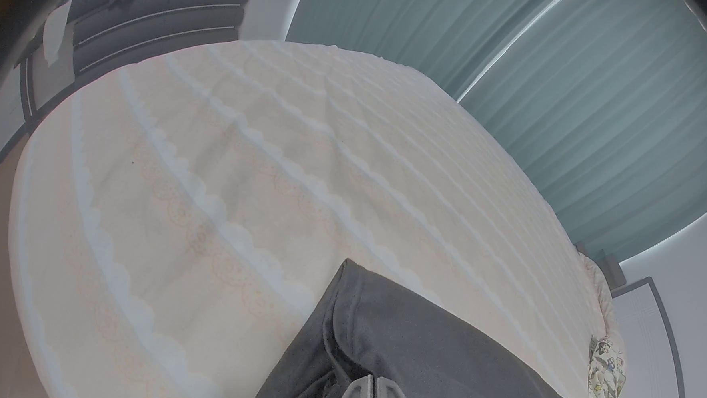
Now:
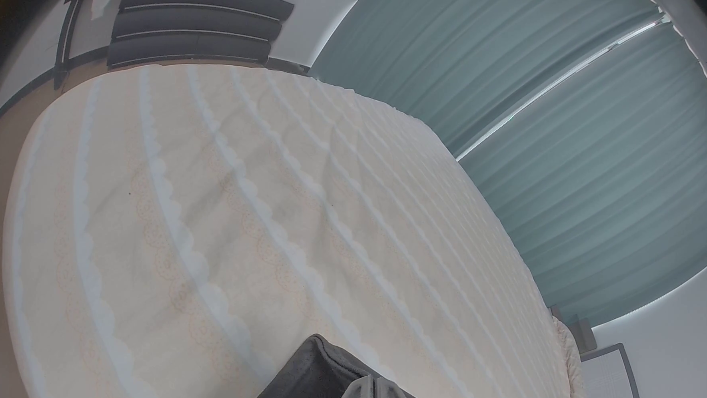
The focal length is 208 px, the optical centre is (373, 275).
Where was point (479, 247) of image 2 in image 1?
[497, 180]
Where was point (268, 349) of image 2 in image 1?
[304, 279]
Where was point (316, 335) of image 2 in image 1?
[350, 262]
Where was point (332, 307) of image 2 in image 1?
[363, 233]
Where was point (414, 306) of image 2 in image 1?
[446, 232]
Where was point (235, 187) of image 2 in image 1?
[240, 135]
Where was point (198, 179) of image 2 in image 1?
[200, 136]
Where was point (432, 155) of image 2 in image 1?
[431, 97]
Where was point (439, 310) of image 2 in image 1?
[471, 237]
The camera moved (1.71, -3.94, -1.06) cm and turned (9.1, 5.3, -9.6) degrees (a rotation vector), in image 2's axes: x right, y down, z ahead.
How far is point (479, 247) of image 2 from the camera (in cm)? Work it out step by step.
In image 1: (497, 180)
Lens distortion: too large to triangulate
Depth ≈ 56.1 cm
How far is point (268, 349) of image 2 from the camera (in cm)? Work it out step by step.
In image 1: (304, 279)
Lens distortion: too large to triangulate
Depth ≈ 13.8 cm
